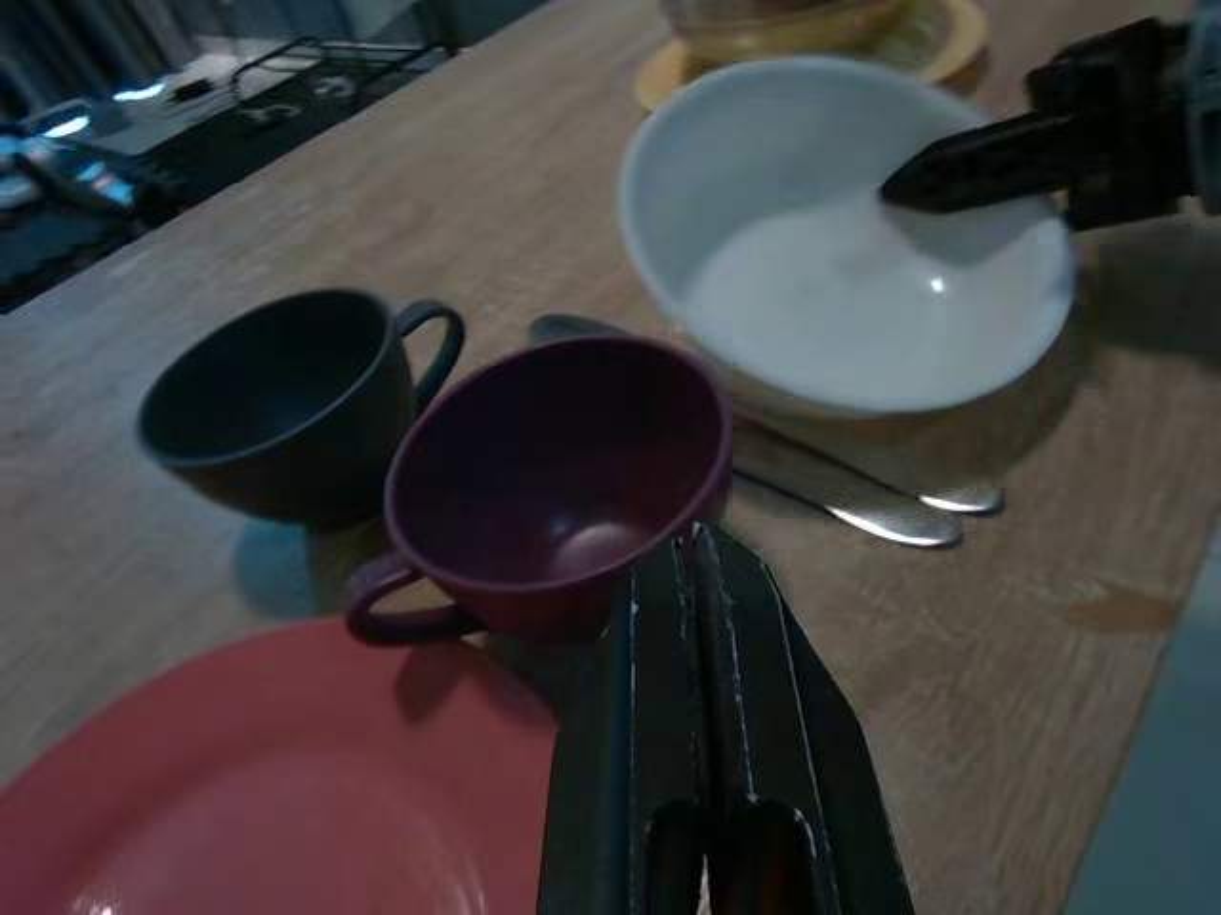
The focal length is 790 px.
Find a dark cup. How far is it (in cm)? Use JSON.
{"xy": [579, 452], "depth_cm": 26.7}
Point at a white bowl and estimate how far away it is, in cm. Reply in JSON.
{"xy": [836, 300], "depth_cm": 30.5}
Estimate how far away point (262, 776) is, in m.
0.221
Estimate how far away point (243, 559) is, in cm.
31.0
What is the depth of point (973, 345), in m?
0.276
